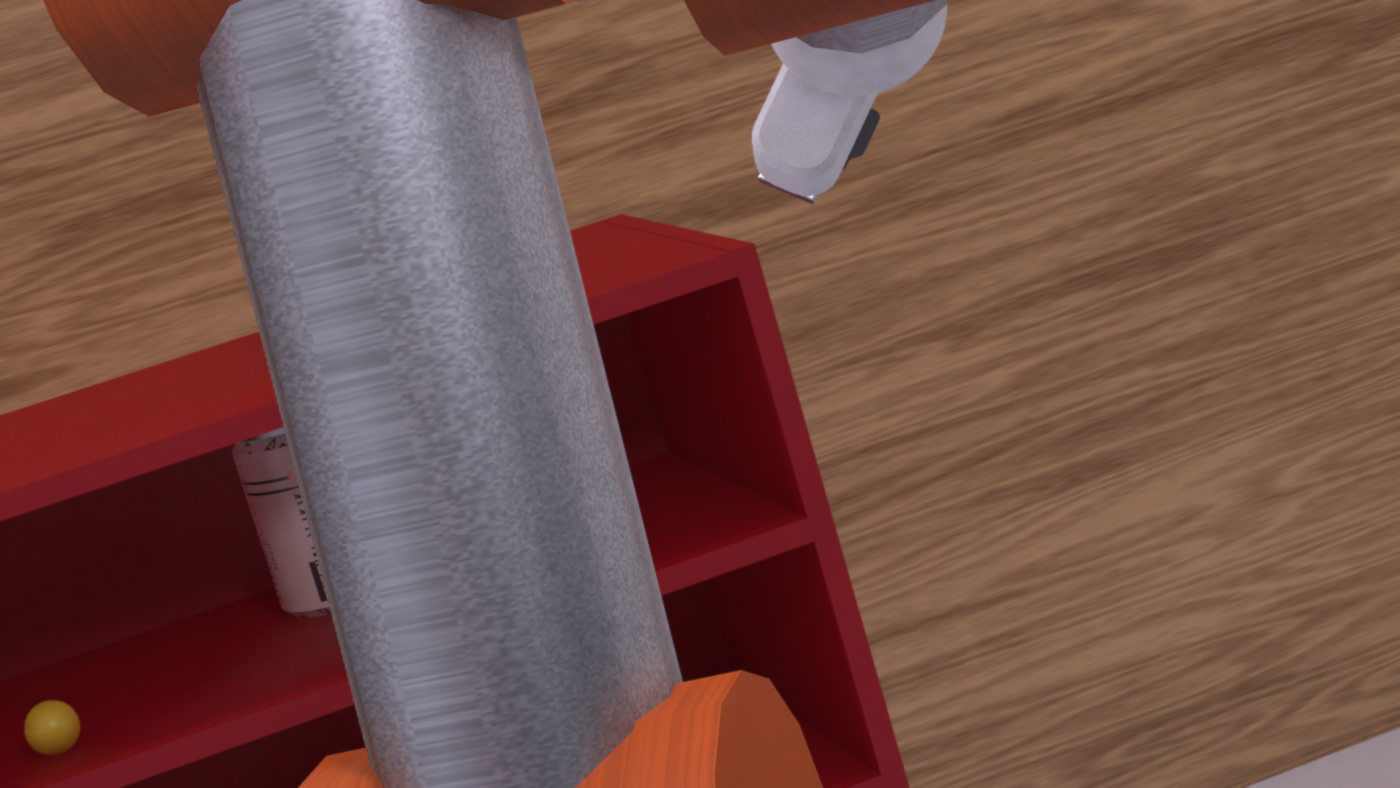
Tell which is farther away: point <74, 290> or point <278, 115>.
point <74, 290>
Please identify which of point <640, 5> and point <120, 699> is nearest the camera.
point <120, 699>
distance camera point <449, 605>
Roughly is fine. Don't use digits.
sixty-six centimetres
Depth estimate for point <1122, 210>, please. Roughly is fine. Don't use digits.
two hundred ninety-six centimetres
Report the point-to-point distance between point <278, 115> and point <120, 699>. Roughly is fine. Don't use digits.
one hundred twenty-four centimetres
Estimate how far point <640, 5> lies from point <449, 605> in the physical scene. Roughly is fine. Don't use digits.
two hundred eighteen centimetres
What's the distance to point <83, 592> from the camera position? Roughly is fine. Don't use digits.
two hundred centimetres
